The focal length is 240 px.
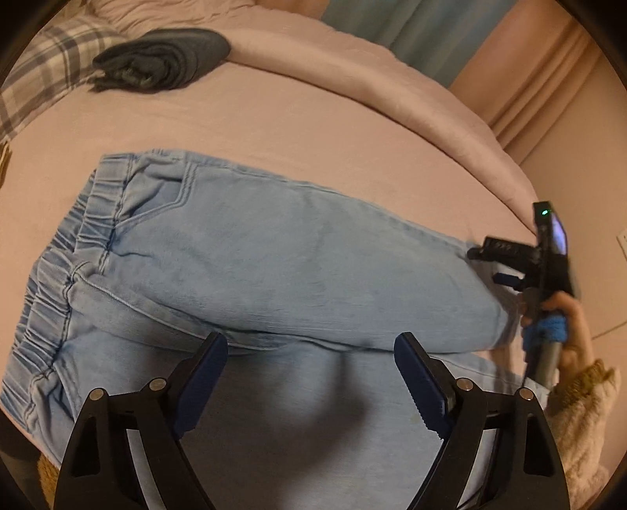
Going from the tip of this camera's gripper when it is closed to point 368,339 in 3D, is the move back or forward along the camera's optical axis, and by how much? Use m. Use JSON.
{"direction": "forward", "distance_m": 0.023}

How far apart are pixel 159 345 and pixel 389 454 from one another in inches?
6.71

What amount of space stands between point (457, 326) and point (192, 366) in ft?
0.665

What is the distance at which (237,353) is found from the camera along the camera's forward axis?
0.130 meters

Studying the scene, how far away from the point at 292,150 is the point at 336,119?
0.511 feet

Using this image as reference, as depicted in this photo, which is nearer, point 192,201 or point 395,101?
point 192,201

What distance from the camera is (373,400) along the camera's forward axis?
14.8 centimetres

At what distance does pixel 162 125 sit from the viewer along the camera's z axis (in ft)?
0.687

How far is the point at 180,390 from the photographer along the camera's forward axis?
63 mm

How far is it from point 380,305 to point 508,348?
24.9 centimetres

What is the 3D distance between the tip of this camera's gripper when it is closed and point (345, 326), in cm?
2.9

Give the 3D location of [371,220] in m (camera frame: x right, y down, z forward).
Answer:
(0.053, -0.042, 0.209)

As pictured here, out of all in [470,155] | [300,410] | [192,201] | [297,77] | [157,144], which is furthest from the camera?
[470,155]

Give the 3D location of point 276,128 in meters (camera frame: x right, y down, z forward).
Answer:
(-0.047, -0.181, 0.272)

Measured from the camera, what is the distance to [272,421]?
0.120 meters

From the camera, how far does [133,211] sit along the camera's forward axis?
0.458 feet

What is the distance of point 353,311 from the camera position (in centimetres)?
15.5

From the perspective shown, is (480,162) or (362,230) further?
(480,162)

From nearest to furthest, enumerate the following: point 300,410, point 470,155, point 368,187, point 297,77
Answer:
1. point 300,410
2. point 368,187
3. point 297,77
4. point 470,155

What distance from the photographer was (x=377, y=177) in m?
0.297

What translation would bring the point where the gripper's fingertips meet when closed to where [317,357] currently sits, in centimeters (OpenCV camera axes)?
(0.4, 2.3, 1.8)

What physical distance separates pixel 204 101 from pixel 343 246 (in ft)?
0.963

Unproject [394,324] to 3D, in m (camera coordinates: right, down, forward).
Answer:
(0.058, 0.040, 0.162)

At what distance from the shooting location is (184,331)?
11.3 cm

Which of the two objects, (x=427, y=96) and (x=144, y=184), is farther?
(x=427, y=96)

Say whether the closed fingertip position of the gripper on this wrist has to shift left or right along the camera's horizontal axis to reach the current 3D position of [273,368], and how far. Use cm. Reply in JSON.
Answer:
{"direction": "left", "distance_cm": 2.3}

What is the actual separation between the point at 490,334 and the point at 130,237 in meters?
0.330
